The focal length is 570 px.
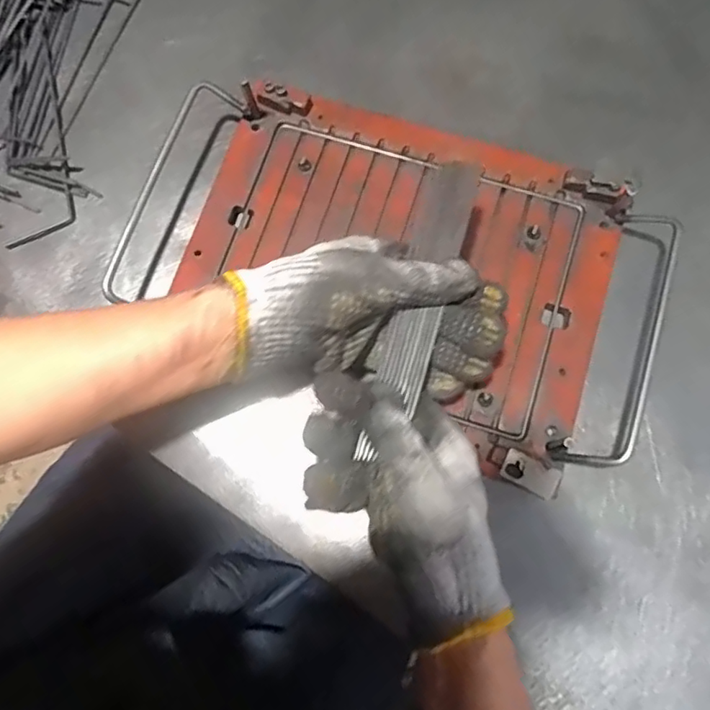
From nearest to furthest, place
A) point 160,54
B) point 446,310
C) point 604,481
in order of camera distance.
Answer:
point 446,310 < point 604,481 < point 160,54

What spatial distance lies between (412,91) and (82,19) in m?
0.291

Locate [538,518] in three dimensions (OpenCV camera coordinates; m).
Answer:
(0.125, 0.111, 0.386)

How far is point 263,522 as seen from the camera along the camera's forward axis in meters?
0.399

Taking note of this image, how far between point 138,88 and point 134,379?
0.303 metres

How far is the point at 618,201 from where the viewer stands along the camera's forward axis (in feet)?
1.362

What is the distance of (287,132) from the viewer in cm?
44.6

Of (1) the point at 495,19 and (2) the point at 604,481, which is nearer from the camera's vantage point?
(2) the point at 604,481

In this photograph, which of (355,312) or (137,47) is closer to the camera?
(355,312)

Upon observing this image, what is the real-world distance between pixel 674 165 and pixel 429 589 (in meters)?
0.392

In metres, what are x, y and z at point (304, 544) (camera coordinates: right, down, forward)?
(-0.035, 0.132, 0.395)

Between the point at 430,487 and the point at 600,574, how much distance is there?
172 millimetres

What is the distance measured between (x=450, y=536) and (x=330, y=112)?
1.088ft

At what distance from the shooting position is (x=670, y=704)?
36.2 cm

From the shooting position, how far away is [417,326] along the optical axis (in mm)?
348

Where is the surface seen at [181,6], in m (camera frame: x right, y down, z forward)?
(-0.152, -0.305, 0.496)

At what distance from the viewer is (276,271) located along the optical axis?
0.309 metres

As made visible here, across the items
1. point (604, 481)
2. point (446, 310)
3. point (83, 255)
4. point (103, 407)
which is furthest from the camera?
point (83, 255)

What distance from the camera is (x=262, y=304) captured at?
299 mm

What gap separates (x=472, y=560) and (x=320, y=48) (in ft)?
1.388

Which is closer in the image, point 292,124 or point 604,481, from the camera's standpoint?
point 604,481

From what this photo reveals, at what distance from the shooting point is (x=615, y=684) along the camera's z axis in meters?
0.365

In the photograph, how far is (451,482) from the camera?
0.297m
